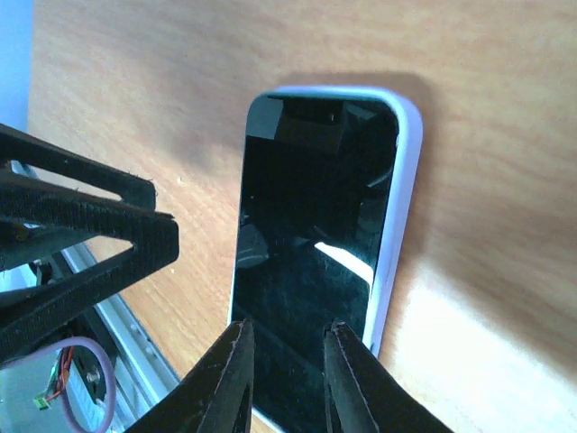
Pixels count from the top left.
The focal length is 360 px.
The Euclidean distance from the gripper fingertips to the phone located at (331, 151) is seven centimetres.
